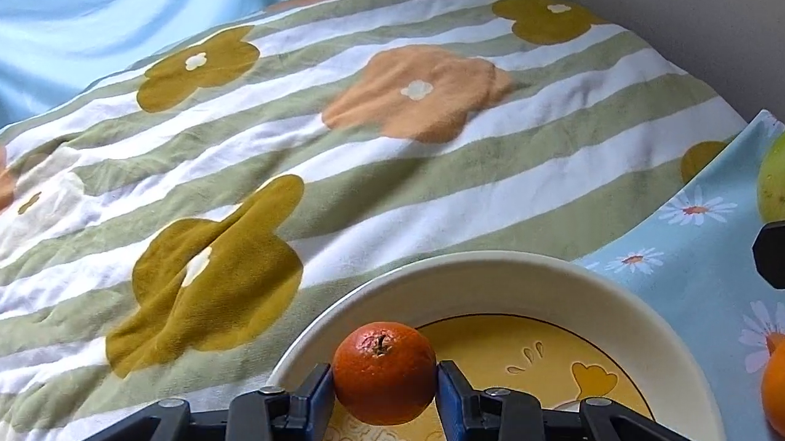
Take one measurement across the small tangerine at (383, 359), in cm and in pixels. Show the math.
Physical size ≈ 3.3 cm
Edges: (383, 321), (383, 425)
Size in pixels = 425 - 321 = 104 px
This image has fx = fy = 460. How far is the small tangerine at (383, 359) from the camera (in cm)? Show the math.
Depth = focal length * physical size / size in pixels = 460 * 3.3 / 104 = 14.6 cm
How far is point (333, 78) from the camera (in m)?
0.71
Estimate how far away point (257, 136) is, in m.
0.65
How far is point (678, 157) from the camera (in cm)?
49.7
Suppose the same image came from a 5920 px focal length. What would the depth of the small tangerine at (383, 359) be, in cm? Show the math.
Depth = focal length * physical size / size in pixels = 5920 * 3.3 / 104 = 187.8 cm
